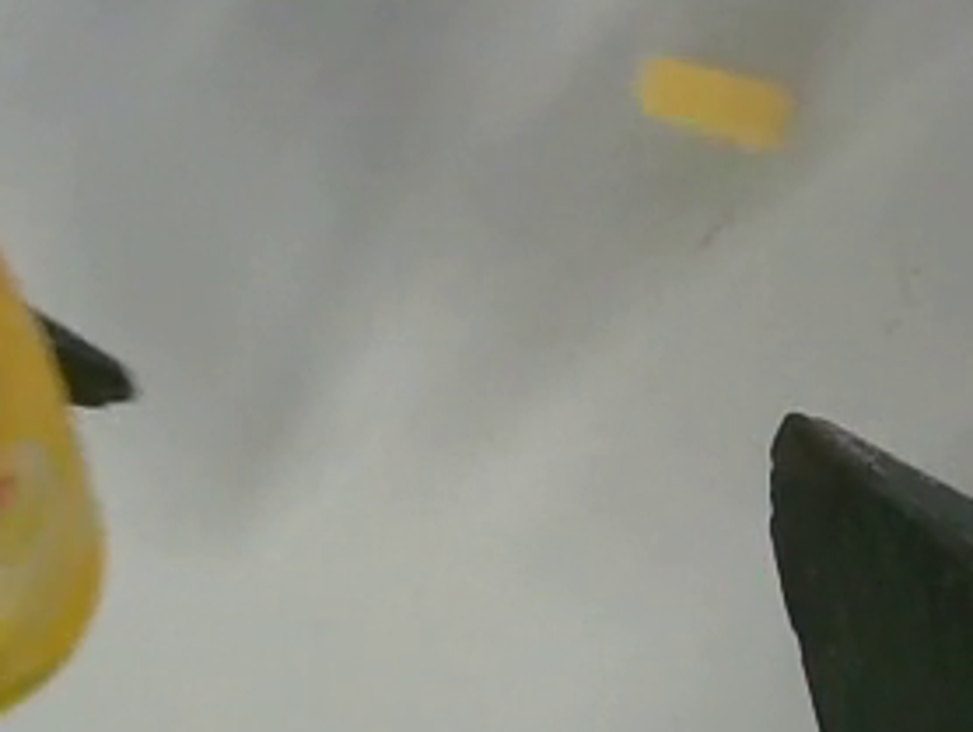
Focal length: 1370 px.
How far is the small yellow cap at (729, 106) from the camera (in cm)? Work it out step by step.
Actual size: about 3.4 cm
Opposite edges: (639, 84), (792, 122)
Size in pixels = sqrt((792 - 639)^2 + (122 - 84)^2) = 158 px
Distance = focal length * actual size / size in pixels = 1370 * 3.4 / 158 = 29.5 cm
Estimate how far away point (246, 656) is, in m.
0.328
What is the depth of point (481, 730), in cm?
29.6
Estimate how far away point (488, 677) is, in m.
0.296
